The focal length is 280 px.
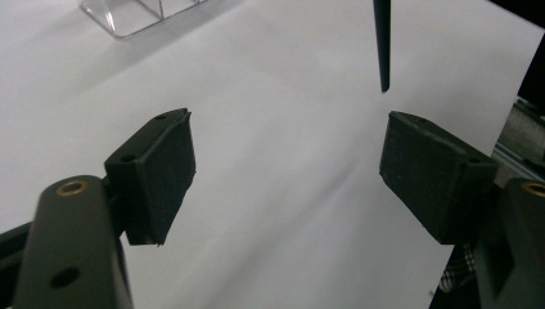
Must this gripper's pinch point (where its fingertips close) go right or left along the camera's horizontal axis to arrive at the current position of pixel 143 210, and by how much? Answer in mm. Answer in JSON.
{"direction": "left", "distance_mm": 41}

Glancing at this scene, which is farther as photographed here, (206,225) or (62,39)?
(62,39)

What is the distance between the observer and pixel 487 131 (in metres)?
0.26

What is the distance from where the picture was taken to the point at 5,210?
15.1 centimetres

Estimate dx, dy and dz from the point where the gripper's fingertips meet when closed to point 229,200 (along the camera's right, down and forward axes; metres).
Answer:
(-0.032, 0.033, 0.070)

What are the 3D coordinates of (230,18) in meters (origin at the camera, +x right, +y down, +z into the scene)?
(-0.040, -0.130, 0.267)

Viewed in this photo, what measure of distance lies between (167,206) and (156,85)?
0.15 m

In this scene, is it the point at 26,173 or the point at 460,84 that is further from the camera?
the point at 460,84

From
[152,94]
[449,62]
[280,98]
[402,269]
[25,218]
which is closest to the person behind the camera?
[25,218]

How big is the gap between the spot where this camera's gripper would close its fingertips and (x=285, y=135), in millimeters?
104

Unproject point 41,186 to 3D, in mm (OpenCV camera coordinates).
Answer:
(-134, 18, 161)

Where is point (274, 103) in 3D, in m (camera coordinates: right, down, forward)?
(0.001, -0.041, 0.225)

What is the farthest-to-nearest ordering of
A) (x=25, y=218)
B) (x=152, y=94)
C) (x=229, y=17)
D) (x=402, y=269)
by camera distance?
(x=229, y=17) → (x=152, y=94) → (x=402, y=269) → (x=25, y=218)

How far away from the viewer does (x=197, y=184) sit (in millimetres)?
179

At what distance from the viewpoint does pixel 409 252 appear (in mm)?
183

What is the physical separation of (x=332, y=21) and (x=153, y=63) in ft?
0.62

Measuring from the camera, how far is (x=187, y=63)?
0.749 ft

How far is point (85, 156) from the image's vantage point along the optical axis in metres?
0.17

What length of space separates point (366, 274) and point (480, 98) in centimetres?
22.8

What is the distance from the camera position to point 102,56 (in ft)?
0.71

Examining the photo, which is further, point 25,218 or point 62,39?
point 62,39

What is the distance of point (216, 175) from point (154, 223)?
0.340 ft

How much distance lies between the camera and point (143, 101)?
203 millimetres

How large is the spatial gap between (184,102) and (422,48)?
0.26 meters

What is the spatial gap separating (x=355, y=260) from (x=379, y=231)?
0.093 feet

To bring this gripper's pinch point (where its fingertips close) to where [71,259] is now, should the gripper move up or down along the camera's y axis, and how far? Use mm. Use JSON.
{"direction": "down", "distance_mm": 25}

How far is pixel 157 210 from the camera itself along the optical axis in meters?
0.08
